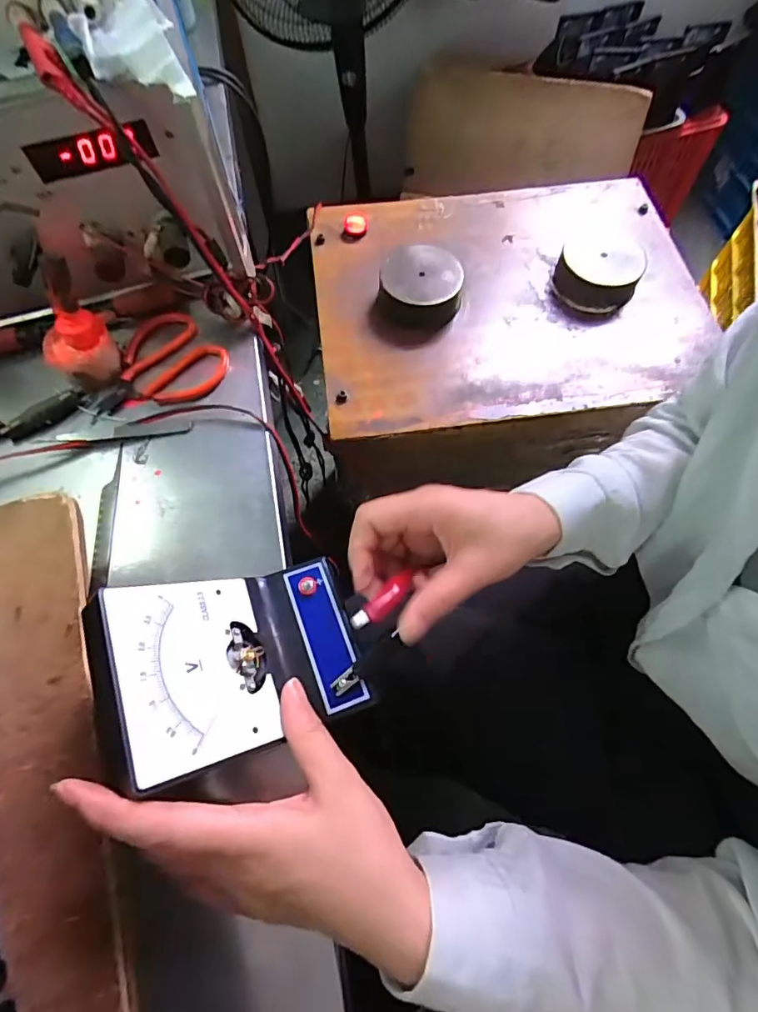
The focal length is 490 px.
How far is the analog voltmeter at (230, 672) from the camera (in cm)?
26.4
